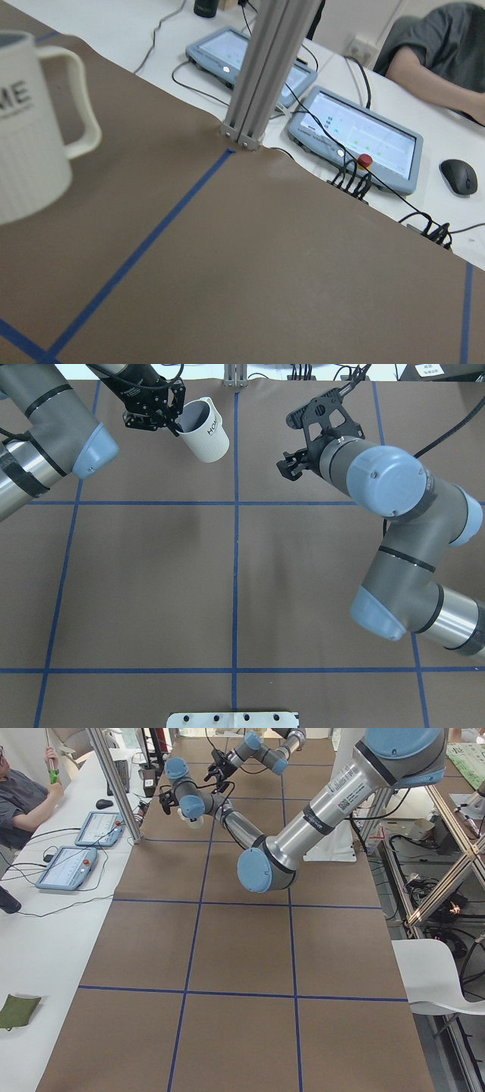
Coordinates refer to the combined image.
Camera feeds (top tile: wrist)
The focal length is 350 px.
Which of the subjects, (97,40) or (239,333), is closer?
(239,333)

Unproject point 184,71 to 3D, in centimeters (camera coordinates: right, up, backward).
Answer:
(-14.2, 26.3, -84.5)

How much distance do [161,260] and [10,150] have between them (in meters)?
0.220

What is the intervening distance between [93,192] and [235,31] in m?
0.708

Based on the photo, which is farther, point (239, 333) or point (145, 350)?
point (239, 333)

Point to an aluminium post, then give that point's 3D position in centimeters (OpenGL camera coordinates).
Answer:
(261, 75), at (2.5, 14.1, -47.2)

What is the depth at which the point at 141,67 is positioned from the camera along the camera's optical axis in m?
0.810

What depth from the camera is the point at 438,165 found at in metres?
0.862

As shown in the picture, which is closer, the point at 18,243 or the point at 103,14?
the point at 18,243

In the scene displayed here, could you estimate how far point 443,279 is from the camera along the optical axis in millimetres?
496

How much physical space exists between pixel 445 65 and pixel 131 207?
43.40 inches

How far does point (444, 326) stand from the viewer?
1.464ft

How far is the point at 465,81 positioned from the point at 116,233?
116.8 cm

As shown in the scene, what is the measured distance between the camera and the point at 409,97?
1062 millimetres

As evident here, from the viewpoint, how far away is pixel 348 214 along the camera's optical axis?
530mm

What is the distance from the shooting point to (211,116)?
59.2 cm

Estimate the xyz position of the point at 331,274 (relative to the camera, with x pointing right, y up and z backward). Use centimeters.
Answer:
(11.4, -12.1, -45.3)

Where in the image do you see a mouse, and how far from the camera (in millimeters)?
(458, 176), 811 millimeters

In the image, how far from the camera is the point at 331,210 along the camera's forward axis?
1.729ft
